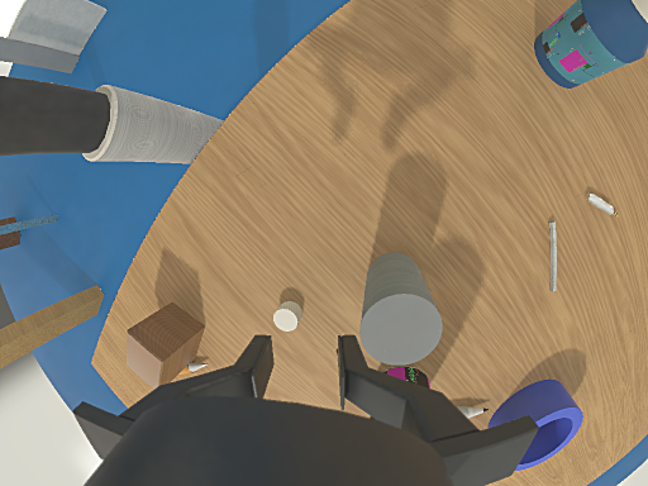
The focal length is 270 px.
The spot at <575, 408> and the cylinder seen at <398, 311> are 24 centimeters apart.
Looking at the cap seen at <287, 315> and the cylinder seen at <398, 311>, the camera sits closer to the cylinder.
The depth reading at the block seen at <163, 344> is 20 centimeters.
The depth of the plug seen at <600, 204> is 14 centimeters.
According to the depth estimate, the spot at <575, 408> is 14 centimeters from the camera.
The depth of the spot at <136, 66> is 87 centimeters.
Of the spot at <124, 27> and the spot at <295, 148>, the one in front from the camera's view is the spot at <295, 148>.
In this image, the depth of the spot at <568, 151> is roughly 15 centimeters.
